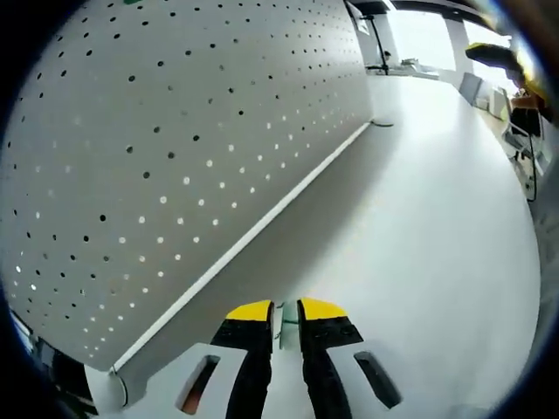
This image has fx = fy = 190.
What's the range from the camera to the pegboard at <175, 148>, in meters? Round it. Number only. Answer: 0.12
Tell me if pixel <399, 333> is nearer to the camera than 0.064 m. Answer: no
